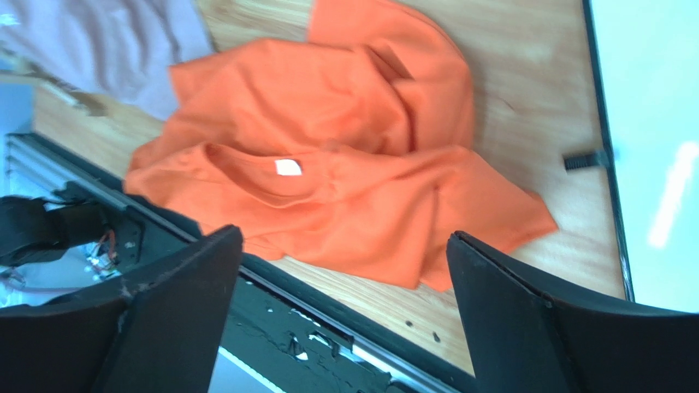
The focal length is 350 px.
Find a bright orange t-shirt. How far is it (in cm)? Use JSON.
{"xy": [333, 182], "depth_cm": 29.5}
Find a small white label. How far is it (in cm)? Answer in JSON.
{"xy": [287, 165], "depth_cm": 36.2}
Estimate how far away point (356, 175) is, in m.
0.27
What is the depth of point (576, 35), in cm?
26.4
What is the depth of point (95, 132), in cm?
55.2
